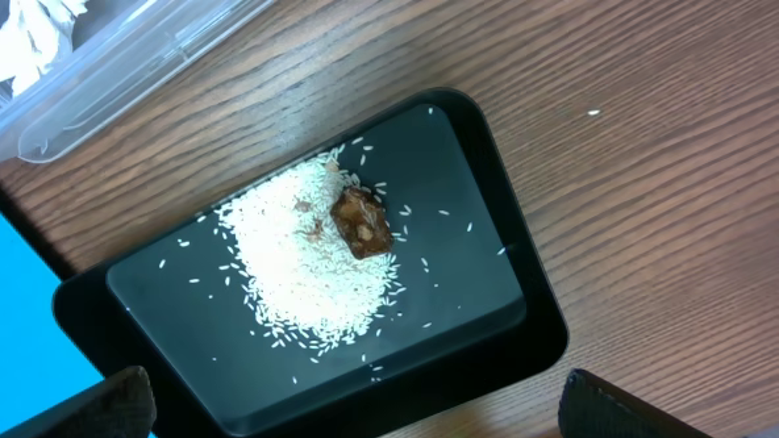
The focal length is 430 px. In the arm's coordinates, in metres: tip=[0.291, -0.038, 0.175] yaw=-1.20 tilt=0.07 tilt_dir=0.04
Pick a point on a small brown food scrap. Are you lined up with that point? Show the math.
Small brown food scrap: pixel (355, 211)
Where the gripper would land: (349, 194)
Error right in the image ≈ 0.003 m
Error up in the image ≈ -0.009 m
Image right, in the arm's axes = (cos(yaw), sin(yaw)) = (cos(-1.20), sin(-1.20)) = (0.362, -0.932)
Image up, in the arm's axes = (-sin(yaw), cos(yaw)) = (0.932, 0.362)
Move = error right * image right + error up * image up = 0.003 * (0.362, -0.932) + (-0.009) * (0.932, 0.362) = (-0.007, -0.006) m
New position = tip + move = (0.291, -0.038) + (-0.007, -0.006) = (0.284, -0.044) m
Length of the move = sqrt((-0.007)^2 + (-0.006)^2) = 0.009 m
Lined up (within 0.02 m)? 0.009 < 0.02, so yes
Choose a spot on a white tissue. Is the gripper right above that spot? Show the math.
White tissue: pixel (29, 45)
Where the gripper would land: (349, 194)
Error right in the image ≈ -0.163 m
Error up in the image ≈ 0.080 m
Image right, in the arm's axes = (cos(yaw), sin(yaw)) = (cos(-1.20), sin(-1.20)) = (0.362, -0.932)
Image up, in the arm's axes = (-sin(yaw), cos(yaw)) = (0.932, 0.362)
Move = error right * image right + error up * image up = -0.163 * (0.362, -0.932) + 0.080 * (0.932, 0.362) = (0.016, 0.181) m
New position = tip + move = (0.291, -0.038) + (0.016, 0.181) = (0.307, 0.143) m
Length of the move = sqrt(0.016^2 + 0.181^2) = 0.182 m
Lined up (within 0.02 m)? 0.182 >= 0.02, so no
